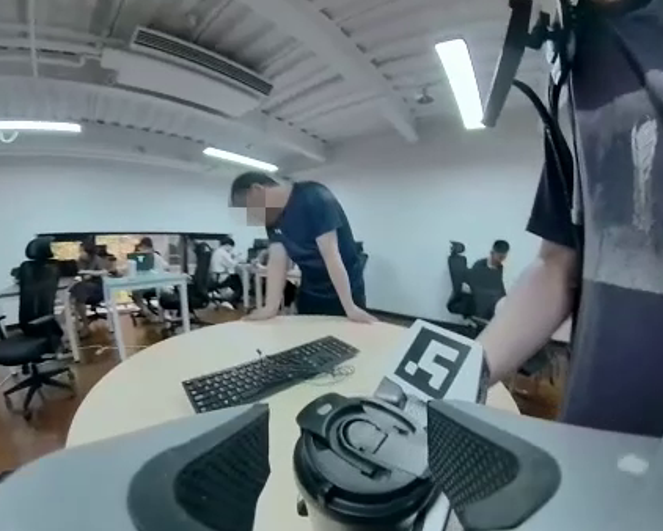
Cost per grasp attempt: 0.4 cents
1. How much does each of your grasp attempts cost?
0.4 cents
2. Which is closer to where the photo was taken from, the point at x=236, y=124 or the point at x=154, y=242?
point at x=236, y=124
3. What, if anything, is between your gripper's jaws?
A cup with a black lid is between the jaws.
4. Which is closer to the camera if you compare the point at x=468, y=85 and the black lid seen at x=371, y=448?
black lid seen at x=371, y=448
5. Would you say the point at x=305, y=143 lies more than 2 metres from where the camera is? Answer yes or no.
yes
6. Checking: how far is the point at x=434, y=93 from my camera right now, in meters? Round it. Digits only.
2.3
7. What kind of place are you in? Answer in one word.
Office
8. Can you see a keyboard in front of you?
Yes, there is a black keyboard on the table.
